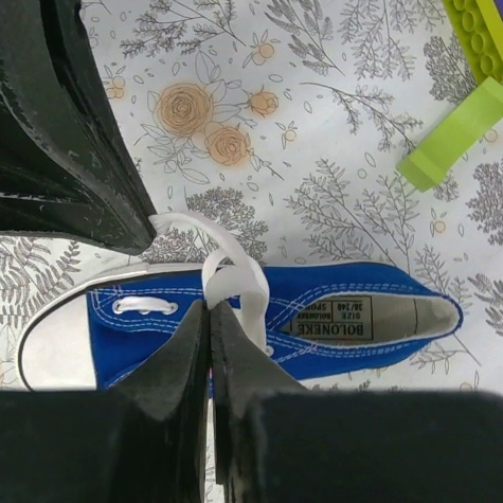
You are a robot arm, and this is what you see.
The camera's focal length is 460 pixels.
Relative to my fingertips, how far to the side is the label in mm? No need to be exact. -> Right 75 mm
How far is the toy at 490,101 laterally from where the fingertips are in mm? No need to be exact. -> Right 177 mm
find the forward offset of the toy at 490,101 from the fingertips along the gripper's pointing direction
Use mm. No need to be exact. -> 178 mm
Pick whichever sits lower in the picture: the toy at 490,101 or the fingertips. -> The fingertips
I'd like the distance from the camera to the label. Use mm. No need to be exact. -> 285 mm
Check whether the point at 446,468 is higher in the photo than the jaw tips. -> No
